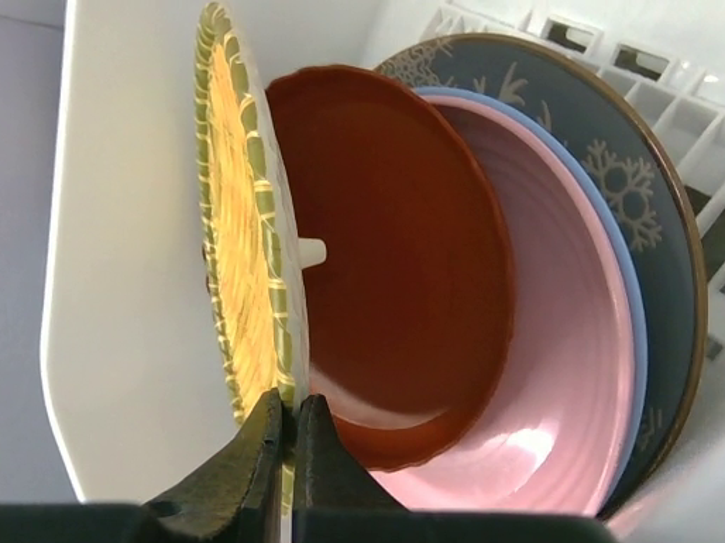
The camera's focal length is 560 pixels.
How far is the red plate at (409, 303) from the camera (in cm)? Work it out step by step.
True size ≈ 15.0 cm
Opposite edges: (372, 72), (434, 455)
Size in pixels = √((434 - 372)² + (455 - 72)²) = 388 px
Depth = focal length × true size / size in pixels = 560 × 15.0 / 388 = 21.6 cm
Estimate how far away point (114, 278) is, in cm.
30.6
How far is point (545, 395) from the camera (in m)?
0.192
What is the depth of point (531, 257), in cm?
18.3
